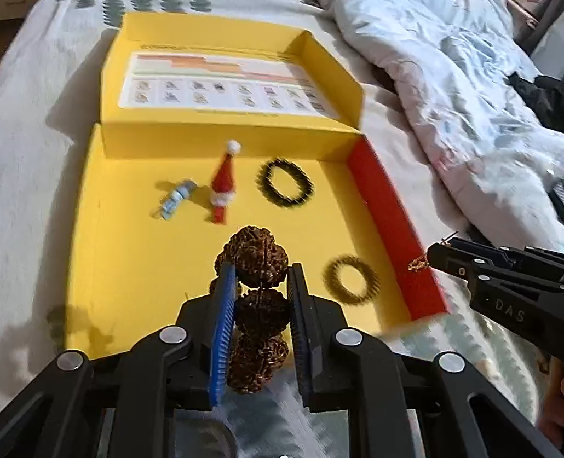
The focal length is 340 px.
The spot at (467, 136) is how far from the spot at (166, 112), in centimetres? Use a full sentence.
The spot at (166, 112) and the spot at (467, 136) sit about 48.2 centimetres from each other.
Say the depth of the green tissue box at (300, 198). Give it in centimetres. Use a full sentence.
I don't see any green tissue box in this image.
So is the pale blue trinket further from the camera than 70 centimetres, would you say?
no
